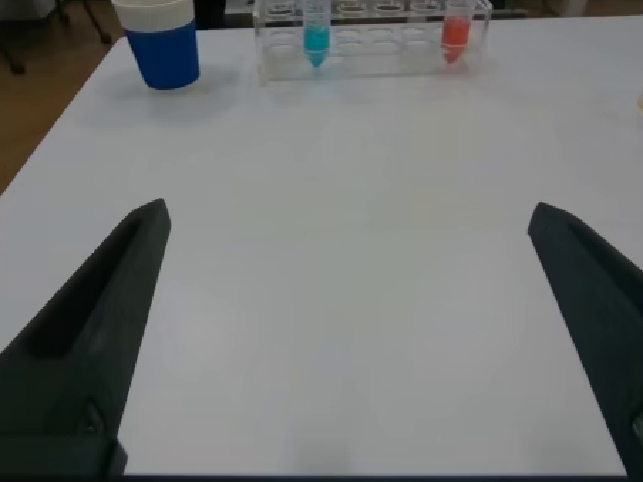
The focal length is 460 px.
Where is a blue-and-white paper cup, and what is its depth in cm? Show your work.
Pixel: (158, 44)
Opposite edges: (129, 39), (195, 33)
Span in pixels = sqrt((195 - 129)^2 + (39 - 33)^2) = 66 px
Actual span ≈ 6.3 cm
Distance from the camera = focal length * actual span / span in pixels = 460 * 6.3 / 66 = 43.9 cm
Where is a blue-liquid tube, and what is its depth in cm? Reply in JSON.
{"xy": [319, 43], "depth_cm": 47.3}
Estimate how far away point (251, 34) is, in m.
0.593
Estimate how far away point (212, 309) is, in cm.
28.0
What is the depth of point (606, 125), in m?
0.420
